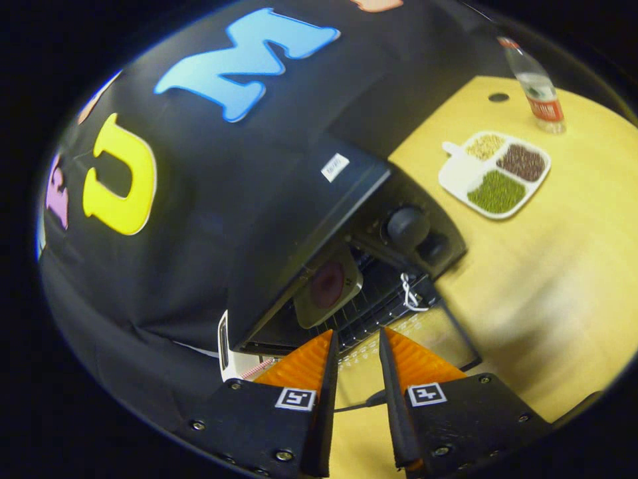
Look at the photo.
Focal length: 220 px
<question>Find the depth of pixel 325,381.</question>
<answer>3.0 in</answer>
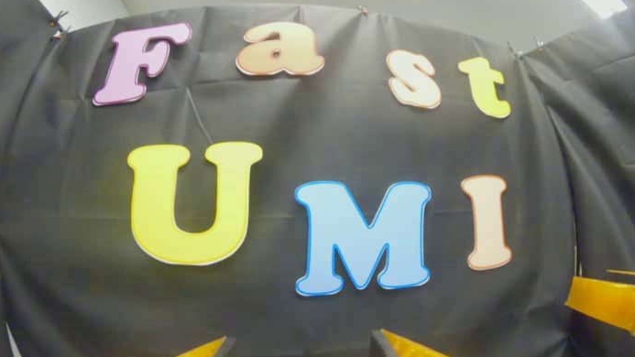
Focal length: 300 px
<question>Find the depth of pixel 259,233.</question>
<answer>21.3 in</answer>
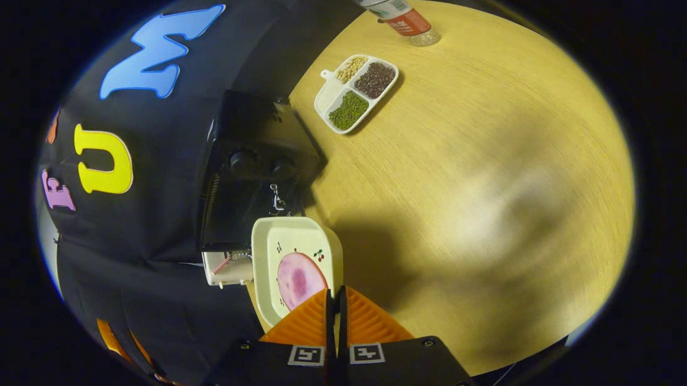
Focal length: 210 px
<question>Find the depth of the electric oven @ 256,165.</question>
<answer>10.7 in</answer>
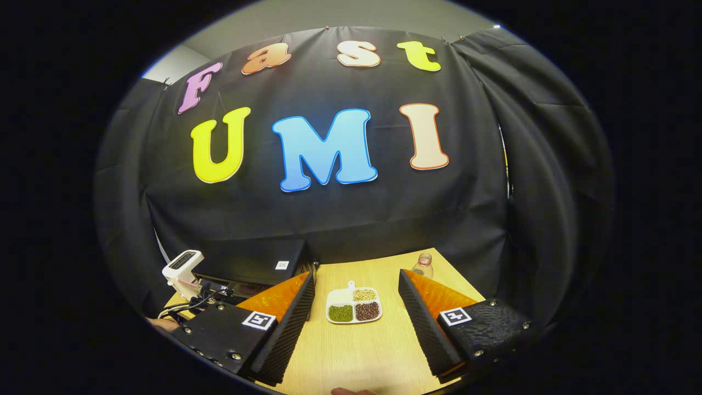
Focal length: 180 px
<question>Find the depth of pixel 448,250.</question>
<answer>25.8 in</answer>
